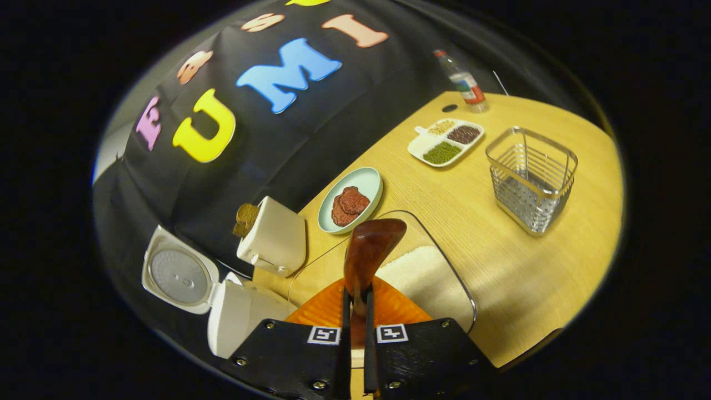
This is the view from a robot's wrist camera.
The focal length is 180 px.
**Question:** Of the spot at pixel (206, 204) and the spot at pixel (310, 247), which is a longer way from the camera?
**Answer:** As for the spot at pixel (206, 204) and the spot at pixel (310, 247), the farther away is the spot at pixel (206, 204).

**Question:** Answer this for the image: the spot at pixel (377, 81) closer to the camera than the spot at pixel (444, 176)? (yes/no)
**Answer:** no

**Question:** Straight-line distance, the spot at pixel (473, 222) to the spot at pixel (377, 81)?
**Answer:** The distance from the spot at pixel (473, 222) to the spot at pixel (377, 81) is 0.681 m.

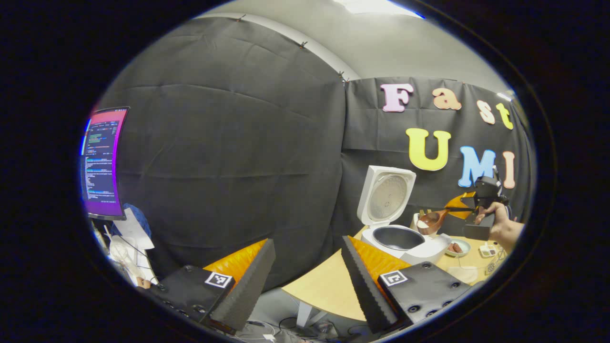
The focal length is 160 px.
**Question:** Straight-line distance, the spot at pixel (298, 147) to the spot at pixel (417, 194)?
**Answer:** The distance from the spot at pixel (298, 147) to the spot at pixel (417, 194) is 0.891 m.

